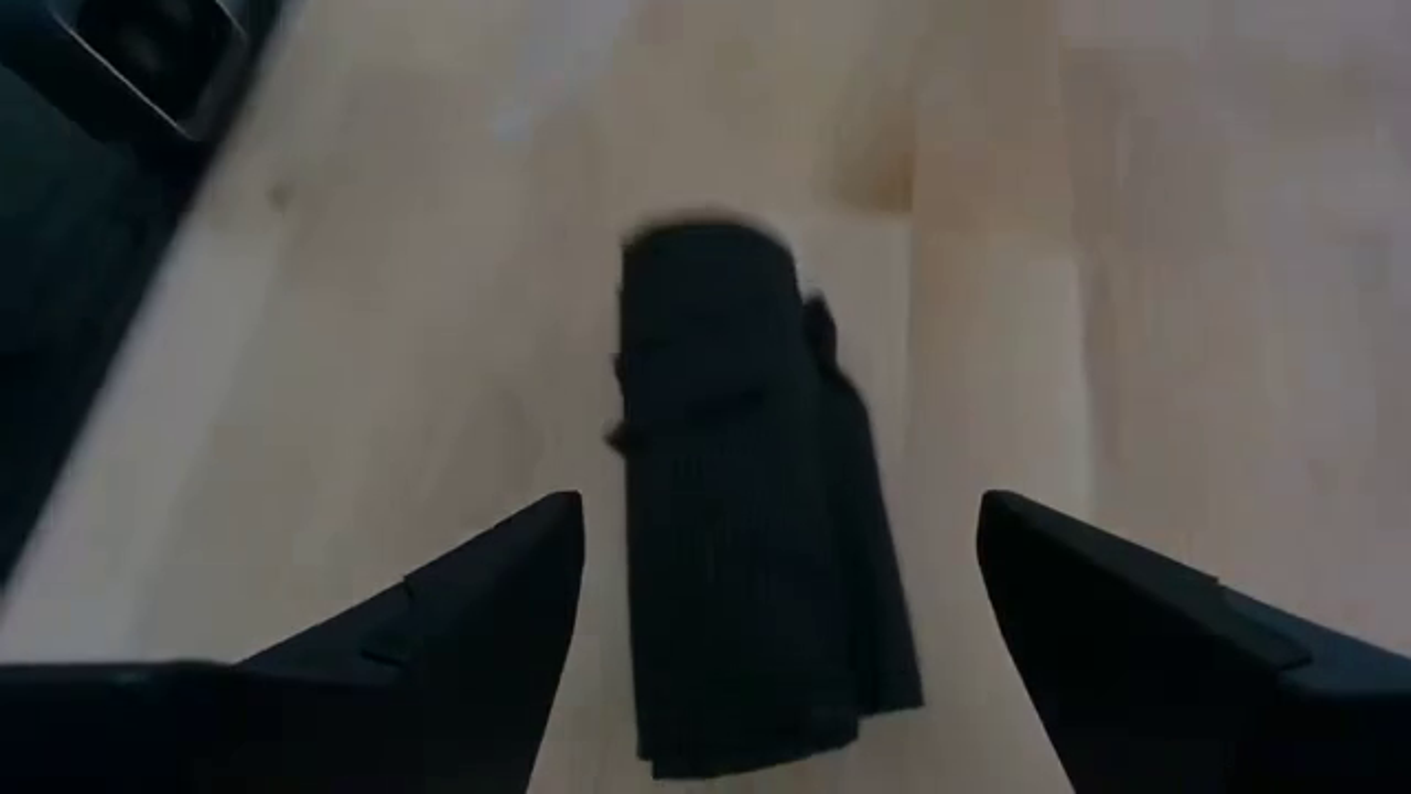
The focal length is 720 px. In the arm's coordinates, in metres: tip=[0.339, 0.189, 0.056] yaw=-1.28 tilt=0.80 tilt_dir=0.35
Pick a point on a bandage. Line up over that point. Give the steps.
Bandage: pixel (750, 486)
Where the gripper would land: (777, 549)
Error right in the picture ≈ -0.005 m
Error up in the picture ≈ 0.011 m
Picture right, in the arm's axes = (cos(yaw), sin(yaw)) = (cos(-1.28), sin(-1.28)) = (0.287, -0.958)
Picture up, in the arm's axes = (-sin(yaw), cos(yaw)) = (0.958, 0.287)
Move = error right × picture right + error up × picture up = -0.005 × (0.287, -0.958) + 0.011 × (0.958, 0.287) = (0.009, 0.008) m
Goal = tip + move = (0.339, 0.189) + (0.009, 0.008) = (0.348, 0.197) m
Distance to move = √(0.009² + 0.008²) = 0.012 m
Lined up before the move (within 0.02 m)? 0.012 < 0.02, so yes
